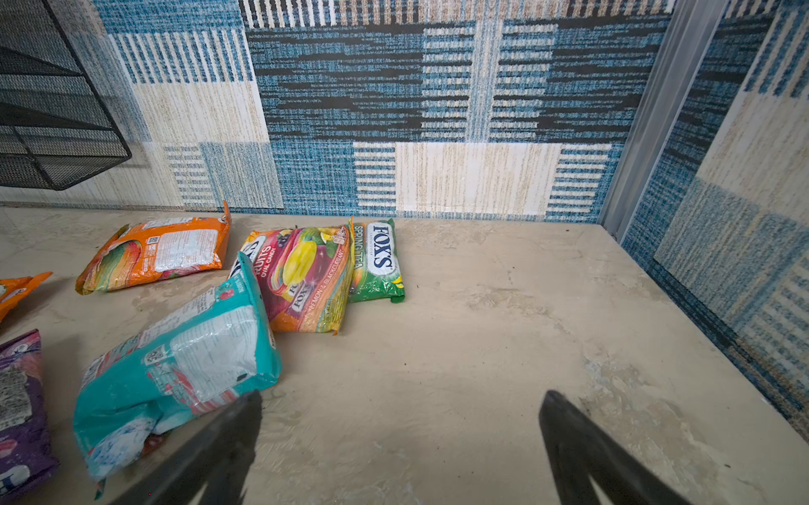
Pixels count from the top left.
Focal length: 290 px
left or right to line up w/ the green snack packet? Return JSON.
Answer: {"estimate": "left"}
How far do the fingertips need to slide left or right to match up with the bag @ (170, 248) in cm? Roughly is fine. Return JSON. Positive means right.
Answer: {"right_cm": -28}
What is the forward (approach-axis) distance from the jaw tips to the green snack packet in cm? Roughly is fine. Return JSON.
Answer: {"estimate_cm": 20}
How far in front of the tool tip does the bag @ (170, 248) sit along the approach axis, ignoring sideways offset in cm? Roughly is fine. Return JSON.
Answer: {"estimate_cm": 25}
